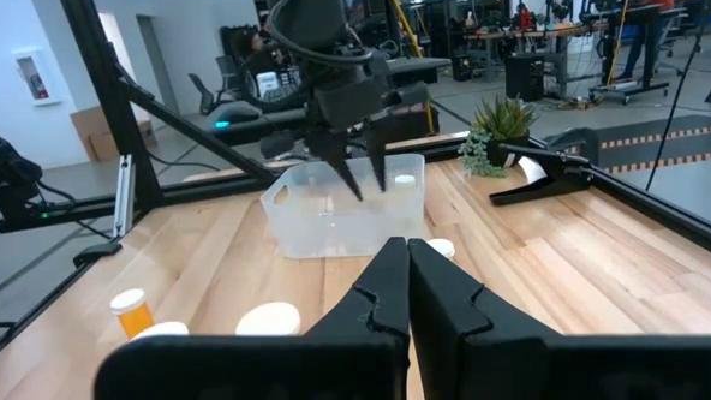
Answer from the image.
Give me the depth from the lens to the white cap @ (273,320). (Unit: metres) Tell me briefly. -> 0.278 meters from the camera.
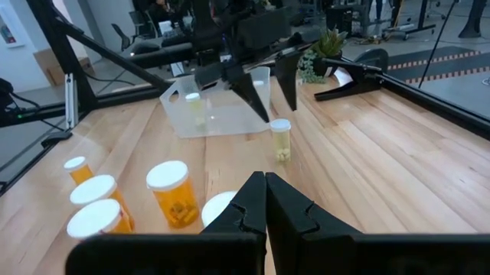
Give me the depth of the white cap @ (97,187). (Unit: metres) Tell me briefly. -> 0.262 meters from the camera.
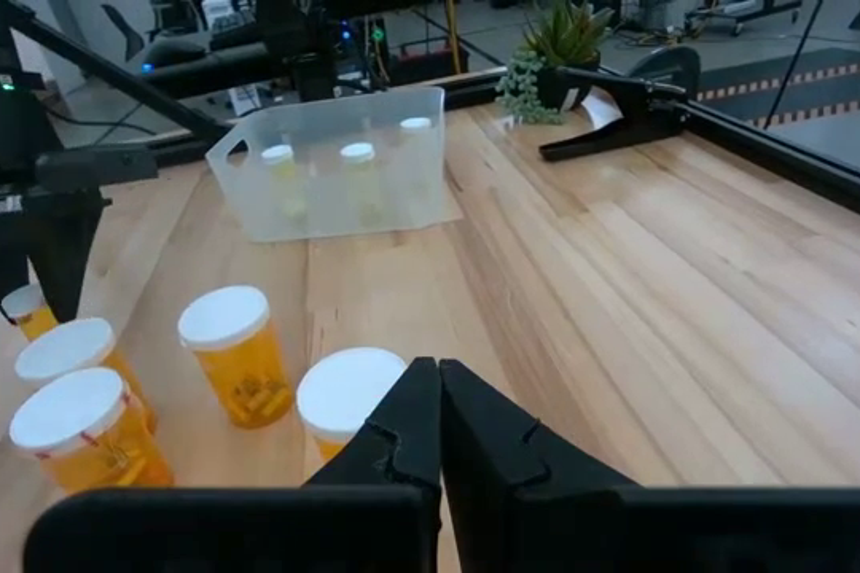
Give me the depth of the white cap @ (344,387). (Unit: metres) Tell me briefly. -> 0.199 meters from the camera.
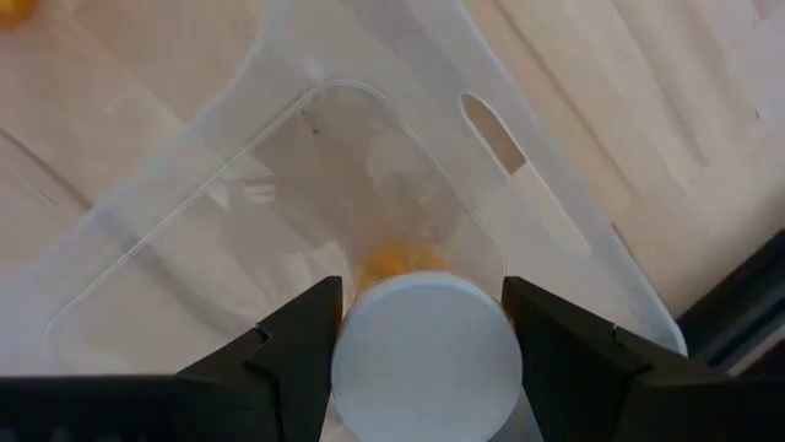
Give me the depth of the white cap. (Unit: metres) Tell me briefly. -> 0.087 meters from the camera.
